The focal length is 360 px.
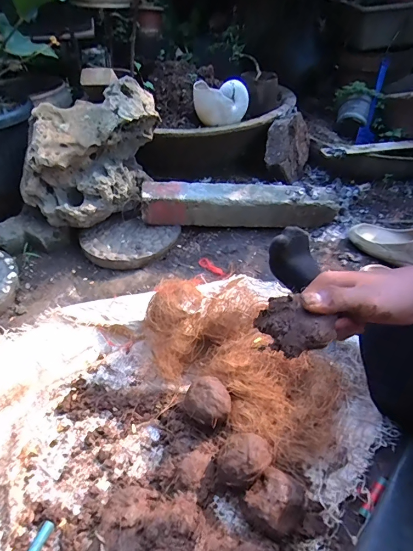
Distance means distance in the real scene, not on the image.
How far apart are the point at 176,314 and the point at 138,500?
0.858 ft

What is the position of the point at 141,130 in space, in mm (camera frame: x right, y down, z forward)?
(-153, -341, 858)

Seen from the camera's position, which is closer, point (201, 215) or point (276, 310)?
point (276, 310)

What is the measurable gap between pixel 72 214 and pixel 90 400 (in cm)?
40.8

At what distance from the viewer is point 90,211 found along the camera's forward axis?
81.2 centimetres

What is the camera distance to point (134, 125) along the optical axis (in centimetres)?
83.5

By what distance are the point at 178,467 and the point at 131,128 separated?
0.702m

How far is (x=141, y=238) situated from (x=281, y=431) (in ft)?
1.816

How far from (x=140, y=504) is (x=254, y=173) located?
37.35 inches

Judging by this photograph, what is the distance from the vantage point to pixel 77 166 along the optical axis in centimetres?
82.5

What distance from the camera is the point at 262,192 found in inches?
35.90

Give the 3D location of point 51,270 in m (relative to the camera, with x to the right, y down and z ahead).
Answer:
(-0.366, -0.011, 0.860)

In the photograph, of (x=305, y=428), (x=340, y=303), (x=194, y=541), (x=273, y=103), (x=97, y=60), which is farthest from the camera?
(x=97, y=60)

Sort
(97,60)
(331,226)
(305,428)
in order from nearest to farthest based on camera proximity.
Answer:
(305,428)
(331,226)
(97,60)

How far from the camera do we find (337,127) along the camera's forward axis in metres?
1.150

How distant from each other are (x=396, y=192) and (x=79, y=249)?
2.976ft

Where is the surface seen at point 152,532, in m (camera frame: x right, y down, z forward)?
(-0.065, 0.310, 0.441)

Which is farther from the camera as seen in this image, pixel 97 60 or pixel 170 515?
pixel 97 60

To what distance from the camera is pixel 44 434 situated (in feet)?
1.878

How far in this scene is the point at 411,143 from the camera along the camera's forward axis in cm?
107.9

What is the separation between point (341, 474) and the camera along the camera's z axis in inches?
20.13

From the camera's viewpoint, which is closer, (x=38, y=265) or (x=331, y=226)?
(x=38, y=265)

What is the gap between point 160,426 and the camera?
0.576m
